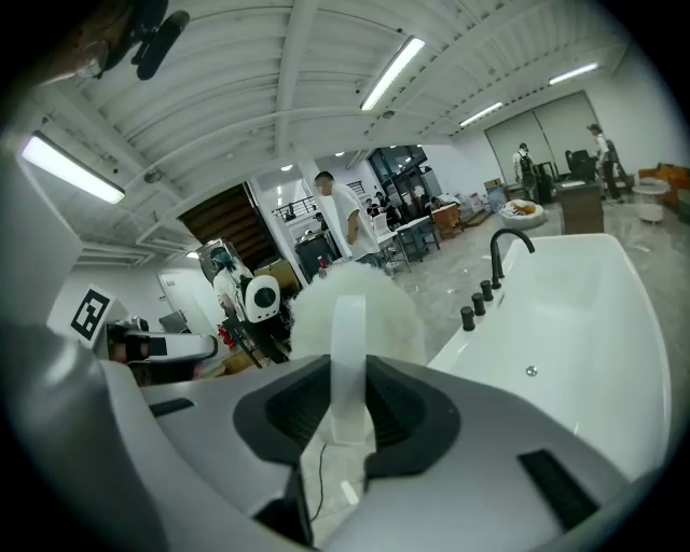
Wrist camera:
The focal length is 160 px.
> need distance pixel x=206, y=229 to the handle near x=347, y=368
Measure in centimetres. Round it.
about 375 cm
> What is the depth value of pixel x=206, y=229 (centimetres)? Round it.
about 248 cm
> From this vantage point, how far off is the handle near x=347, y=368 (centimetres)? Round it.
about 10 cm
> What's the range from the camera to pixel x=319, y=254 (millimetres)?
about 2828 mm
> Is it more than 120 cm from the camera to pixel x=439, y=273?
yep
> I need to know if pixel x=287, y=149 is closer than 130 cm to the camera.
nope
